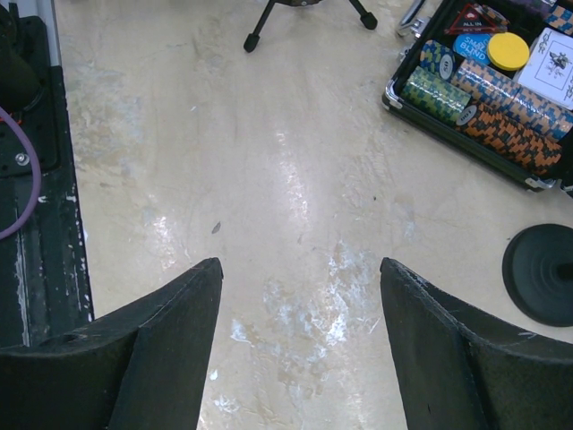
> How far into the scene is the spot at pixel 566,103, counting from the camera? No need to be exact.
42 centimeters
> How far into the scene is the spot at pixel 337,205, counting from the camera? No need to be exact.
43 centimeters
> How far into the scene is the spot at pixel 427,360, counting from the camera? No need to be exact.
9 centimeters
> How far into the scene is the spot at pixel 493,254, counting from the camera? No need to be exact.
41 centimeters
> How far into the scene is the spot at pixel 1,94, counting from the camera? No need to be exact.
41 centimeters
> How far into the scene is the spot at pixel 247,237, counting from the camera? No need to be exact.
42 centimeters
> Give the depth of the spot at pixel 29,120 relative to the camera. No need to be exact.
45 centimeters
